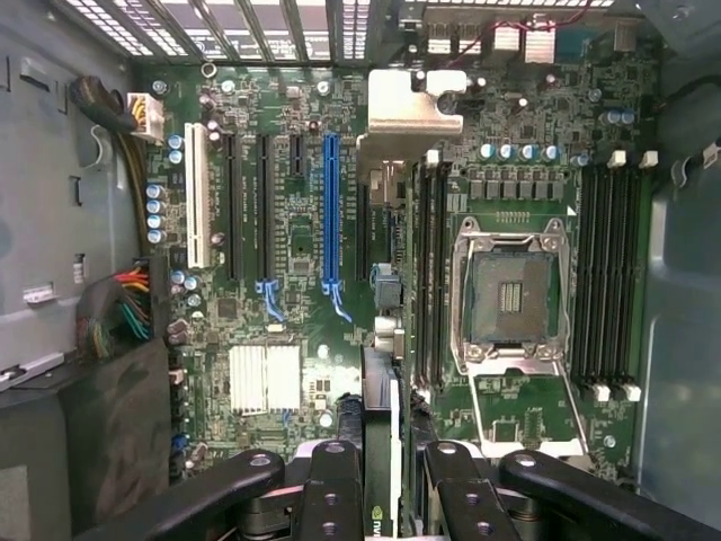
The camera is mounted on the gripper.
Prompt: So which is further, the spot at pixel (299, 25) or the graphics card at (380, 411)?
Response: the spot at pixel (299, 25)

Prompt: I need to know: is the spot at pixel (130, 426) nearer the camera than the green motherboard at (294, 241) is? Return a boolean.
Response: true

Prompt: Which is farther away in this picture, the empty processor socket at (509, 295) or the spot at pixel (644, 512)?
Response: the empty processor socket at (509, 295)

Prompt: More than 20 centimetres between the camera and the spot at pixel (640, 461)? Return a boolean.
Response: true

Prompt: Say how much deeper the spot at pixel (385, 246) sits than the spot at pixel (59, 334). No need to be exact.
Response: ~8 centimetres

